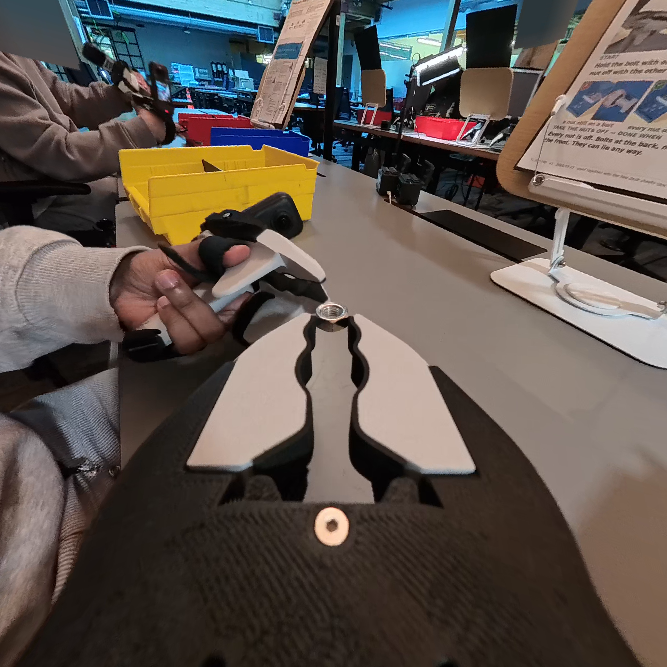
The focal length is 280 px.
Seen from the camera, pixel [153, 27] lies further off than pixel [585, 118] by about 4660 mm.
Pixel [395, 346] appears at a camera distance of 106 mm.
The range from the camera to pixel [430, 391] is 86 mm.
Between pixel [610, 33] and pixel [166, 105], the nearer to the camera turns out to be pixel [610, 33].
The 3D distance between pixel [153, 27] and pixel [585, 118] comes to 7791 mm.
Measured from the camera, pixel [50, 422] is 282 mm away.
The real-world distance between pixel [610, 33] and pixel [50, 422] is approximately 700 mm.
